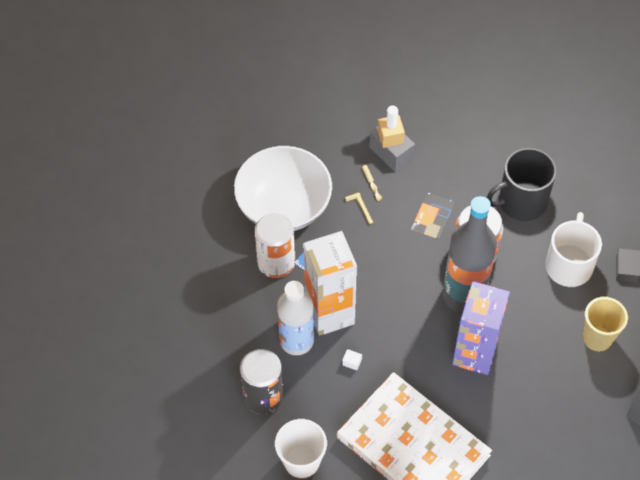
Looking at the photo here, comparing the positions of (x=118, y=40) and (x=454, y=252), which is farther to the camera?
(x=118, y=40)

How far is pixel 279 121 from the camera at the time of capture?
2575mm

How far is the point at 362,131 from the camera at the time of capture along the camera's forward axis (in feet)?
8.405

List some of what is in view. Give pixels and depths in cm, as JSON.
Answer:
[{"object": "card", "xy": [433, 215], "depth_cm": 246.6}, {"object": "mug", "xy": [526, 176], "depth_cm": 249.1}]

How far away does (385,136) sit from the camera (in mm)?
2447

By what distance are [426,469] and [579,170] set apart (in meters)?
0.671

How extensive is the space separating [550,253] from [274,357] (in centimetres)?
53.4

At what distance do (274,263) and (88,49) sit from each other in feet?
2.110

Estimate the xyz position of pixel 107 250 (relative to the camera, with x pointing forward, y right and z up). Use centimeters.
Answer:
(243.4, -38.3, -1.9)

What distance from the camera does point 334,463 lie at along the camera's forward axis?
7.310 feet

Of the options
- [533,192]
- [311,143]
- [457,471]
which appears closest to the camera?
[457,471]

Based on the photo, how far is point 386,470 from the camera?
2.197 m

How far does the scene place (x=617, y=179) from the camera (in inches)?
98.59

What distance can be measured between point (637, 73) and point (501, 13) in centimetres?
29.6

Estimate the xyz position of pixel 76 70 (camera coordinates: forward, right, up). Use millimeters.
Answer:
(2639, -476, 331)

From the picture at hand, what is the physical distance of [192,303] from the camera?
2.379 meters

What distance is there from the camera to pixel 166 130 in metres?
2.566

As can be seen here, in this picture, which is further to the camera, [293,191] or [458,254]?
[293,191]
